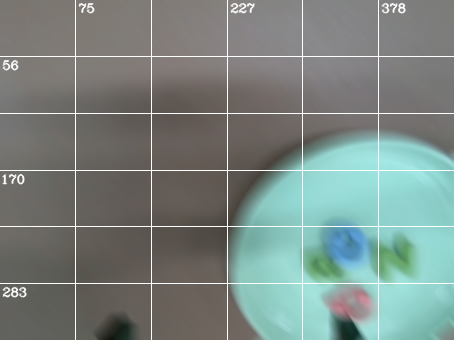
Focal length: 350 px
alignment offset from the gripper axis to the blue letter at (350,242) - Right by 9 cm, up by 1 cm.
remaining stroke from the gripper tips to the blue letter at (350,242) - 12 cm.
